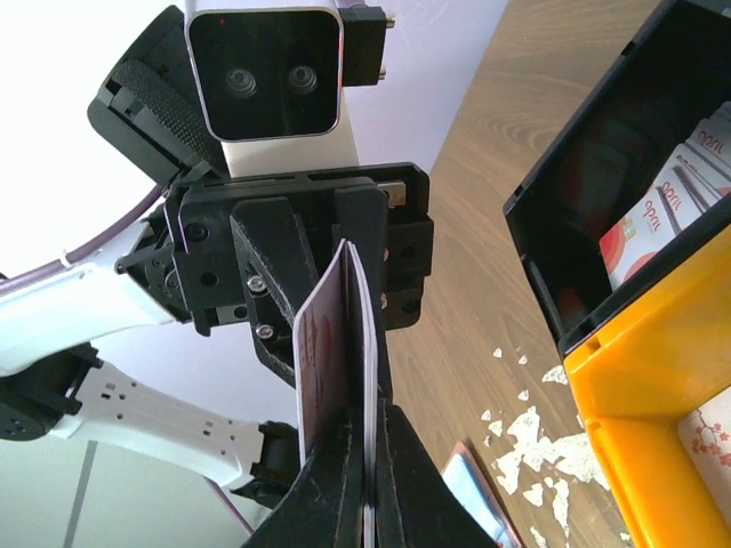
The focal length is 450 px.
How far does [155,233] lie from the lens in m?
0.282

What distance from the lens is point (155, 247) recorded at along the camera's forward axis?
0.874 feet

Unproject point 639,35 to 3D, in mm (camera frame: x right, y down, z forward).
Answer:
(131, -116, 213)

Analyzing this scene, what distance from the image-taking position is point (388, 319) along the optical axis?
194mm

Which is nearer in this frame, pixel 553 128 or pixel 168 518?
pixel 553 128

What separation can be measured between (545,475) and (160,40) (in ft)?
1.065

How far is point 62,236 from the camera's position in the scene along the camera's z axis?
671mm

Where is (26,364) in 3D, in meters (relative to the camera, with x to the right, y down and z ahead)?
(-0.268, 0.070, 0.348)

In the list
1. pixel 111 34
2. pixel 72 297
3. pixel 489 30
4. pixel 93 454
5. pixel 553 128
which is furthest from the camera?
pixel 93 454

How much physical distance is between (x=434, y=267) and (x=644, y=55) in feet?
1.149

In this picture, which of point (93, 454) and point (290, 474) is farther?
point (93, 454)

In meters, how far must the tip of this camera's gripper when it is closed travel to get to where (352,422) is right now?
0.016

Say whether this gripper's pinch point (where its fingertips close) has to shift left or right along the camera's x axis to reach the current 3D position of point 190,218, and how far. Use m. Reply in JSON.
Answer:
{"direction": "left", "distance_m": 0.061}

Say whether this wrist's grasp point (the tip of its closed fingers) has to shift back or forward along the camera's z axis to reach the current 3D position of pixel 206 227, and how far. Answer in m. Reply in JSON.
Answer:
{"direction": "forward", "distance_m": 0.059}

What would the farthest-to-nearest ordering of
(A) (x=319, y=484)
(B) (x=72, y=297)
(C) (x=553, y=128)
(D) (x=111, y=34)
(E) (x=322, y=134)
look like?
1. (D) (x=111, y=34)
2. (C) (x=553, y=128)
3. (B) (x=72, y=297)
4. (E) (x=322, y=134)
5. (A) (x=319, y=484)

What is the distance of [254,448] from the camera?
0.492 meters

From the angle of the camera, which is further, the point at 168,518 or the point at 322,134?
the point at 168,518

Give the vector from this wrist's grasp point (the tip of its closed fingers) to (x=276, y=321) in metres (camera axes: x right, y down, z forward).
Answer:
(-0.033, -0.016, 0.066)

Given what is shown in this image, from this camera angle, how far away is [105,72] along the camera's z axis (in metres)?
0.584

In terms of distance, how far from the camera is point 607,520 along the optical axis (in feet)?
0.788

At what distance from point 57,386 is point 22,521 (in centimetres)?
88.3

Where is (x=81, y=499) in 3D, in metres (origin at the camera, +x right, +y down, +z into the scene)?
(-0.629, 0.493, 0.973)

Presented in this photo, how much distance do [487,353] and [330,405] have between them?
33.0 cm

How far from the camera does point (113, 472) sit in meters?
0.957

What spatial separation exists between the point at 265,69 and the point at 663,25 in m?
0.192

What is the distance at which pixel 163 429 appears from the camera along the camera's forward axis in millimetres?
440

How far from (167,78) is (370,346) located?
177 millimetres
